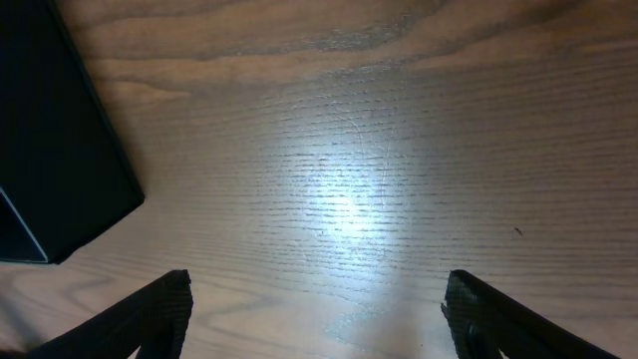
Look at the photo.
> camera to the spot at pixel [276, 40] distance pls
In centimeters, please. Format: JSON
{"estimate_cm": 18.2}
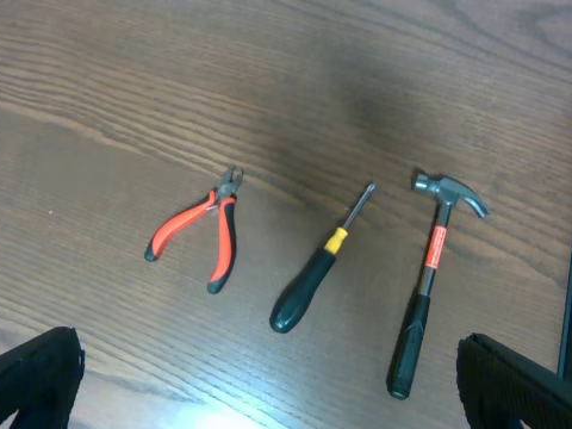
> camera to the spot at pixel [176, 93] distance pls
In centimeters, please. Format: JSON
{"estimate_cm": 37.1}
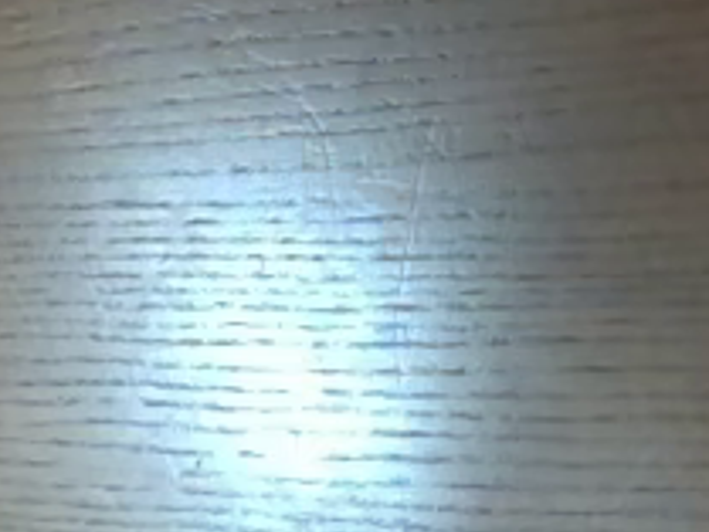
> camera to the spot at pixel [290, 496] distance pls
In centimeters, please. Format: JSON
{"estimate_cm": 23.5}
